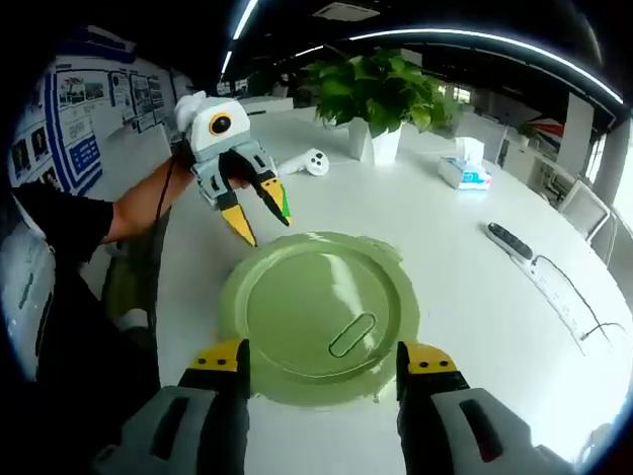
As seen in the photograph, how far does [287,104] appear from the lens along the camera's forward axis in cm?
253.3

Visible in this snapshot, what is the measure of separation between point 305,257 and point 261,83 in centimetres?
619.6

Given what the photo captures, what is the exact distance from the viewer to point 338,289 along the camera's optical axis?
0.179m

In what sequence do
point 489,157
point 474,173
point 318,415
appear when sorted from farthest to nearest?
point 489,157, point 474,173, point 318,415

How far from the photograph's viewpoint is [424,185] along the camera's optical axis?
468 mm

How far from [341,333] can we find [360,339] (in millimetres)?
15

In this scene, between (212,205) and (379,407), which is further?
(212,205)

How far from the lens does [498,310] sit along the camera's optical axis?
0.692ft

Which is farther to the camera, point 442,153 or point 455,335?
point 442,153

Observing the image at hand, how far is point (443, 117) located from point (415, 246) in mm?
350

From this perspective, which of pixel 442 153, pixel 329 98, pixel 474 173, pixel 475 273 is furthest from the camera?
pixel 442 153

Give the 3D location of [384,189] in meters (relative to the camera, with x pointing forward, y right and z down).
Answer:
(0.445, 0.148, -0.105)

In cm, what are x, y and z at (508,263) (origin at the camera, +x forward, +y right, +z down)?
(27.2, 35.1, 4.6)

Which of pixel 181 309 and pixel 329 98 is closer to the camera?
pixel 181 309

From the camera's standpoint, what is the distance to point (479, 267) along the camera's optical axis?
0.271 metres

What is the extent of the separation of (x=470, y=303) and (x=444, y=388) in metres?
0.237

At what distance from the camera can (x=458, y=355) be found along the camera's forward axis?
0.583 ft

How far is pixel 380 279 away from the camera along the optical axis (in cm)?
18.3

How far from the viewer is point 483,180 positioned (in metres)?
0.443

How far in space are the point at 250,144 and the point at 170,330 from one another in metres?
0.261

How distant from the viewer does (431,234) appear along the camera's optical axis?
333mm

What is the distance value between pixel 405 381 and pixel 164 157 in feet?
4.523

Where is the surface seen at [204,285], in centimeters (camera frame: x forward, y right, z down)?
(26.5, -15.7, 6.5)
